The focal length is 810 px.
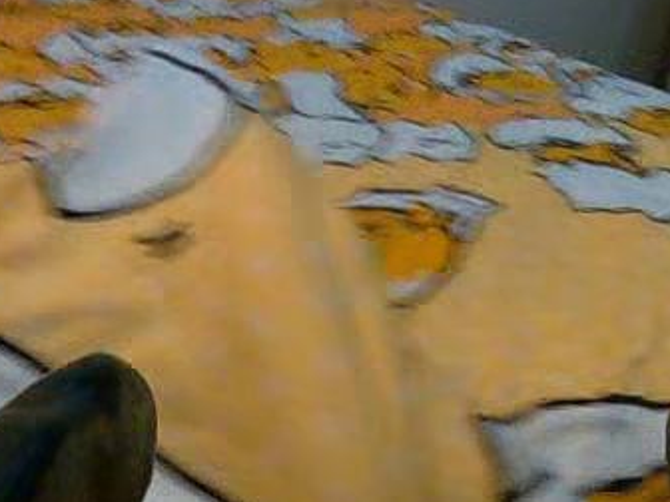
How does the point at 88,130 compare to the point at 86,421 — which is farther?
the point at 88,130

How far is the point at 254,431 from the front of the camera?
0.31 m

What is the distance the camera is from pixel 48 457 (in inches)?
2.86

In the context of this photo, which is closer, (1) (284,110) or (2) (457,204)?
(2) (457,204)

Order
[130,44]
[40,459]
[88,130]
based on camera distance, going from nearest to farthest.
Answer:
[40,459], [88,130], [130,44]

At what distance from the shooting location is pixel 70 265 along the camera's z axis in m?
0.35

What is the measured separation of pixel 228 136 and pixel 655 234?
292 millimetres

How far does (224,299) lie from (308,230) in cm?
4.6

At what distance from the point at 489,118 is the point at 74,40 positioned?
480 mm

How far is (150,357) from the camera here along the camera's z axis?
0.33 m

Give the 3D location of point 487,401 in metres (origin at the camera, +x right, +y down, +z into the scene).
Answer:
(0.070, 0.070, 0.368)

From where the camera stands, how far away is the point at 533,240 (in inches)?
19.67

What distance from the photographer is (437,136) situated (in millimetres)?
695

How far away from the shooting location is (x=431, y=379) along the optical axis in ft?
1.10

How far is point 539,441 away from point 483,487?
5.4 centimetres

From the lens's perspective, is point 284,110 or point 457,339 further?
point 284,110

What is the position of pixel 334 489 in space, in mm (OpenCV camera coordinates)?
(0, 89, 297)

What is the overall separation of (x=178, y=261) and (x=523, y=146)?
1.328 ft

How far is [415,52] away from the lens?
3.211ft

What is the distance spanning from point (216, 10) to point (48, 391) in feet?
3.60

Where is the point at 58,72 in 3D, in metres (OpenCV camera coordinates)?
(-0.269, -0.172, 0.818)

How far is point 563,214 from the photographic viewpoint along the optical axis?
1.767 feet

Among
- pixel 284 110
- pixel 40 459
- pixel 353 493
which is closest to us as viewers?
pixel 40 459
